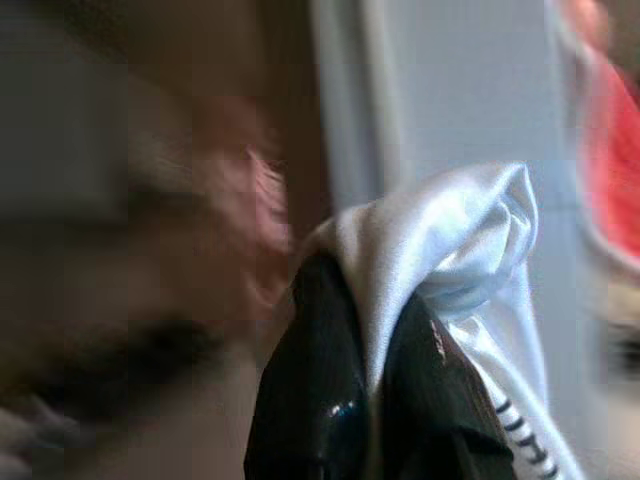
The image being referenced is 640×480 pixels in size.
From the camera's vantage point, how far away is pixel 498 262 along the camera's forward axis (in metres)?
0.097

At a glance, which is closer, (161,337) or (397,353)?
(397,353)

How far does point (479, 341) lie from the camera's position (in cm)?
10.7

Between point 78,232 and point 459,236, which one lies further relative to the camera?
point 78,232

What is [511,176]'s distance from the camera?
0.105m

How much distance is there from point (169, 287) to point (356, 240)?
32.35 inches

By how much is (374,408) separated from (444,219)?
0.040 meters

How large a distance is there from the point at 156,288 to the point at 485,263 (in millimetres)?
821

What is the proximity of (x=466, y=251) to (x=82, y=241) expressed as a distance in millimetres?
849

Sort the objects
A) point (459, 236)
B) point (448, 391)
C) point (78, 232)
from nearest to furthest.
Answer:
point (448, 391) → point (459, 236) → point (78, 232)

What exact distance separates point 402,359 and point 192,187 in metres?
0.839

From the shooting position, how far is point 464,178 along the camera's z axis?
0.320ft

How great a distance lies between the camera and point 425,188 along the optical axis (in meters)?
0.091

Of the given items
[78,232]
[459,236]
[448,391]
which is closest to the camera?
[448,391]

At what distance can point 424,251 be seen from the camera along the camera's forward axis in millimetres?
76

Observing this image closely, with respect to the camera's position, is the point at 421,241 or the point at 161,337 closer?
the point at 421,241

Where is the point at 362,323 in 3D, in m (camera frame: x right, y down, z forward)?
(0.006, 0.014, 0.067)

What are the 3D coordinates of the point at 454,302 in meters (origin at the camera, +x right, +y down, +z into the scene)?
(0.031, 0.015, 0.096)

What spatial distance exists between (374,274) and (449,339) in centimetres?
1.6

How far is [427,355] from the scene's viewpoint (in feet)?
0.200

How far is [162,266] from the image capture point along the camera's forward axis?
32.62 inches

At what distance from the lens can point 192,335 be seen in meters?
0.787

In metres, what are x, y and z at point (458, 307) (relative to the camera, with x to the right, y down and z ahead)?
(0.033, 0.017, 0.099)
